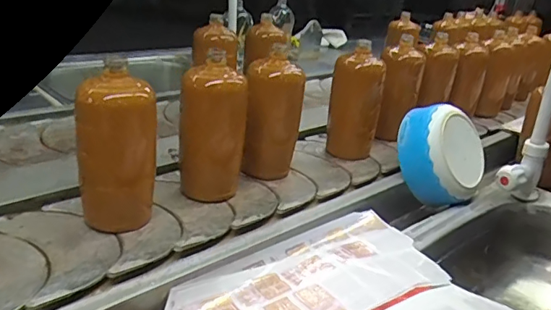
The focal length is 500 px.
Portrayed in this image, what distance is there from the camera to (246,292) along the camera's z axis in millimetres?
527

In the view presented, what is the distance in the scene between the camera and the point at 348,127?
85.8cm

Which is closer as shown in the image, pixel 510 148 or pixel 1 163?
pixel 1 163

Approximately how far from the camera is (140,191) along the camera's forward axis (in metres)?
0.584

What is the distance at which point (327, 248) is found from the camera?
2.003 feet

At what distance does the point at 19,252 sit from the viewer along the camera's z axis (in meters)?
0.524

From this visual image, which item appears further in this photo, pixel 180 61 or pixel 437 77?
pixel 180 61

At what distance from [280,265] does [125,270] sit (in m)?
0.170

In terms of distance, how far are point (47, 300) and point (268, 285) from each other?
0.216 meters

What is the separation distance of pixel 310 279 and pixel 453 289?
0.155 metres

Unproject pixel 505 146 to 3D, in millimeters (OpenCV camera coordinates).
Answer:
(471, -17, 1028)

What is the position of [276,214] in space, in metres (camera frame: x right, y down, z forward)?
(0.001, 0.075, 0.641)

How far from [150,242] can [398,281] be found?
0.906 feet

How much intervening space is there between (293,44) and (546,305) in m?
1.182

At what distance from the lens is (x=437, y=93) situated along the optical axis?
3.424 ft

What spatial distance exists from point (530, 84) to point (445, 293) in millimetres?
1062

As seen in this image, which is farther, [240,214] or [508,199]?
[508,199]

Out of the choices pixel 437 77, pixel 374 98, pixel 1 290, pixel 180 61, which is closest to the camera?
pixel 1 290

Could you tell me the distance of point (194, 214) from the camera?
2.061ft

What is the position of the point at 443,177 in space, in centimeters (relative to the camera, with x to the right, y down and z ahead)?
(24.1, 3.2, 72.2)

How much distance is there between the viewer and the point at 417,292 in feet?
1.773

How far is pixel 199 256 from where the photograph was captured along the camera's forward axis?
1.737 ft

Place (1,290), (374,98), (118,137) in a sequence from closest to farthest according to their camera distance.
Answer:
(1,290), (118,137), (374,98)
